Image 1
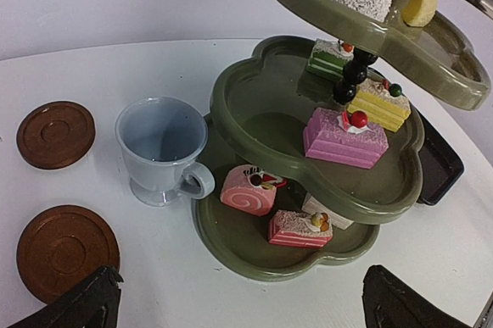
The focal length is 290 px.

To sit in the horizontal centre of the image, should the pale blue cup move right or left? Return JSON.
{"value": "right"}

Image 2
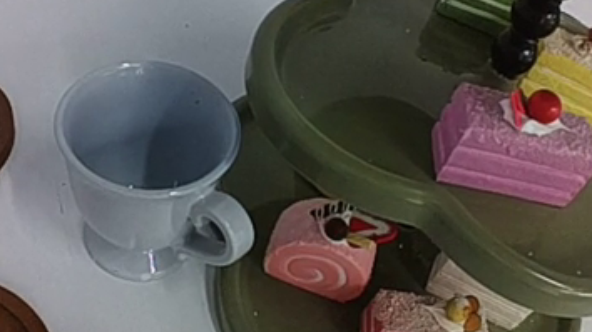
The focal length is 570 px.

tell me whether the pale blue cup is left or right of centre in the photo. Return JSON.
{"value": "left"}

